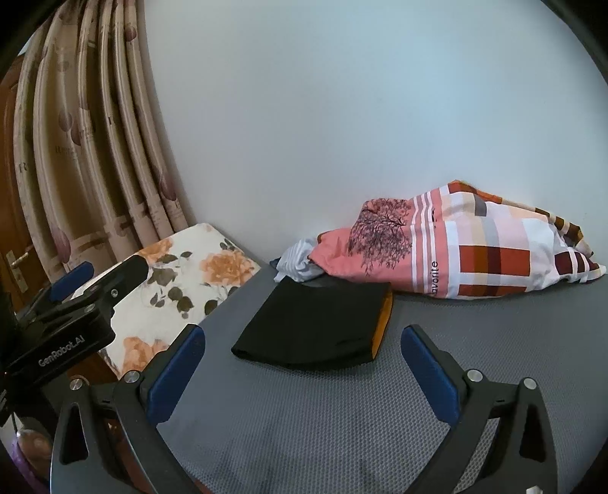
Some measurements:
What depth does the camera see the crumpled striped white cloth at x=300, y=262 at? Answer: Around 623 mm
Find the distance between point x=359, y=417 and the camera. Answer: Around 267 mm
How far is the crumpled striped white cloth at x=300, y=262 to point x=363, y=379? Answer: Around 362 mm
I'm trying to tell which is farther from the camera, point x=378, y=317 or point x=375, y=426. Answer: Point x=378, y=317
Would you say point x=361, y=88 or point x=316, y=431 is farther from the camera? Answer: Point x=361, y=88
In this image, which is closer: point x=363, y=379 or point x=415, y=152? Answer: Point x=363, y=379
Find the distance between point x=359, y=417 and point x=361, y=88. Answer: Around 660 mm
